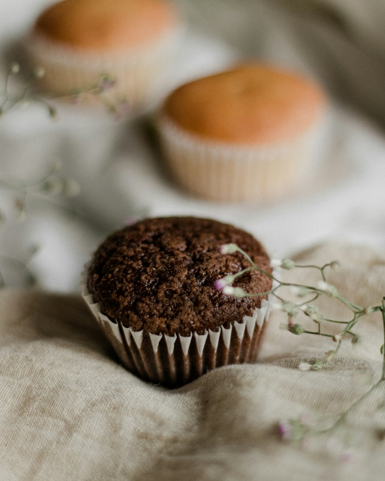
The 3D distance between the pleated paper liner at pixel column 182, row 349 and the chocolate muffin at pixel column 178, row 296 comes to 19 mm.
The photo places the pleated paper liner at pixel column 182, row 349 at a depth of 275 mm.
The actual distance between point column 276, row 144 and point column 128, row 405 is close to 190 mm.
The chocolate muffin sits 271 mm from the camera.
